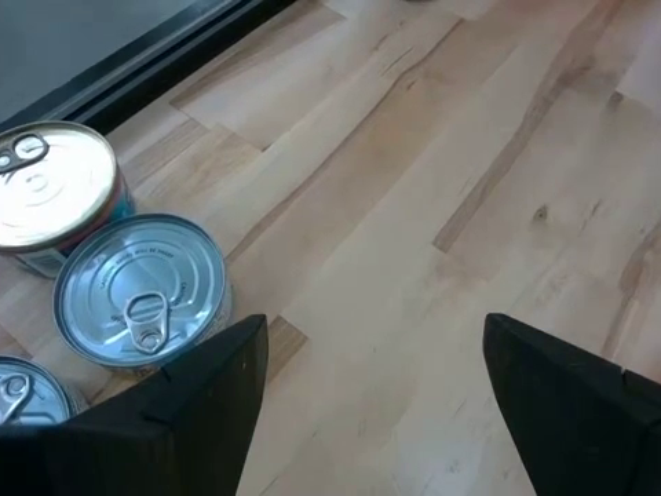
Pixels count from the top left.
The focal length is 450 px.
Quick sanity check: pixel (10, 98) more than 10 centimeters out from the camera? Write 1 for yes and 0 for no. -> 1
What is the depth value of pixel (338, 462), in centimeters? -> 22.0 centimeters.
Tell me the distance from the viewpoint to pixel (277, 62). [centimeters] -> 36.1 centimeters.
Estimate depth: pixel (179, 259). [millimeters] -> 236 millimeters.
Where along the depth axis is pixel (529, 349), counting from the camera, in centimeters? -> 8.4 centimeters.
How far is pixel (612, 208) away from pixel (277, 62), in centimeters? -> 27.3 centimeters.
